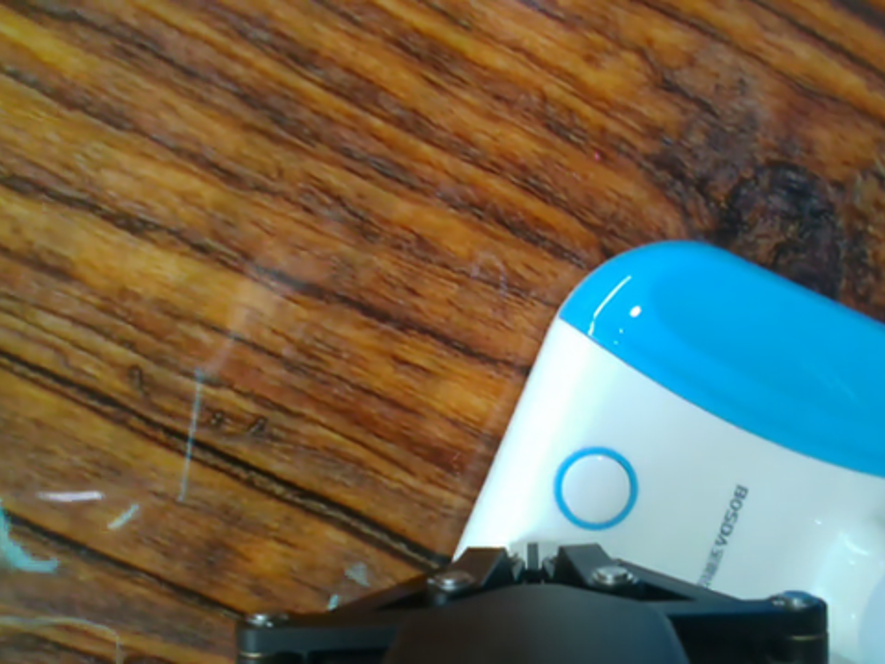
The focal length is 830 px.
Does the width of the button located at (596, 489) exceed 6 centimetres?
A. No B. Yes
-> A.
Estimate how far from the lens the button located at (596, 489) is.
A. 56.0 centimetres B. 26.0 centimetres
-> B.
